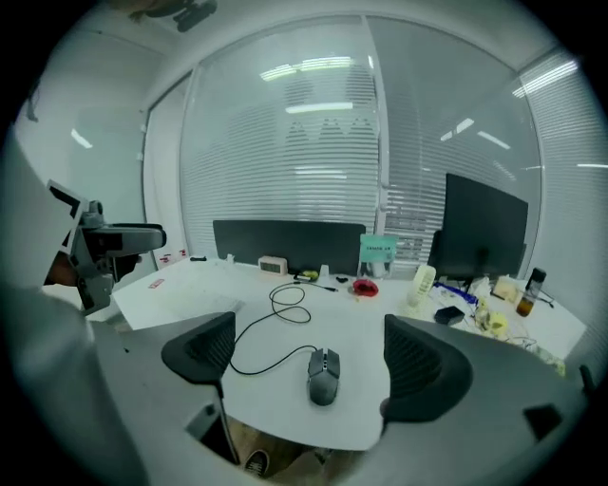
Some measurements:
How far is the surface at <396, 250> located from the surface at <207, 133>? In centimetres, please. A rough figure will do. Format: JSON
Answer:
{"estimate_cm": 132}
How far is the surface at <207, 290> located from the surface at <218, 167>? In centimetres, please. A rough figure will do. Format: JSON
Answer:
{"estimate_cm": 71}
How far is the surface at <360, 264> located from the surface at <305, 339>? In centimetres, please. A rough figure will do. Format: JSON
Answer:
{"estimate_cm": 39}
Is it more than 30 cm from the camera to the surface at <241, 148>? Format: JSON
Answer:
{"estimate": true}
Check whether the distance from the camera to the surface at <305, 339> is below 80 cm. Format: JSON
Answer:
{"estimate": true}
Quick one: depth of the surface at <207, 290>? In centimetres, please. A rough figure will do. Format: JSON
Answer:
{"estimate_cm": 53}
